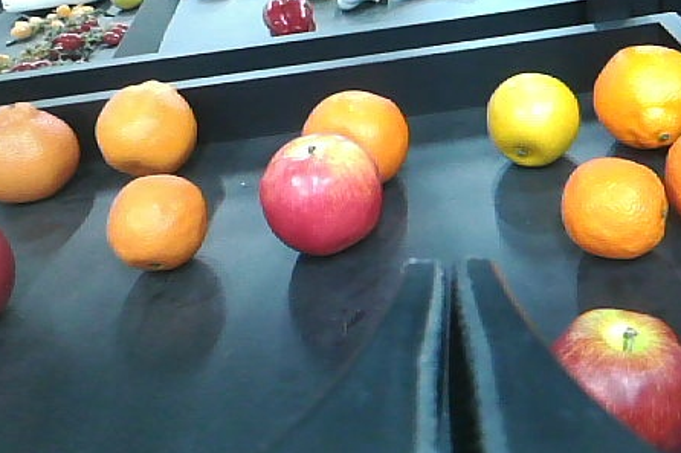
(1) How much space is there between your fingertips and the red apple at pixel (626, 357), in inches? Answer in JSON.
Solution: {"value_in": 10.6}
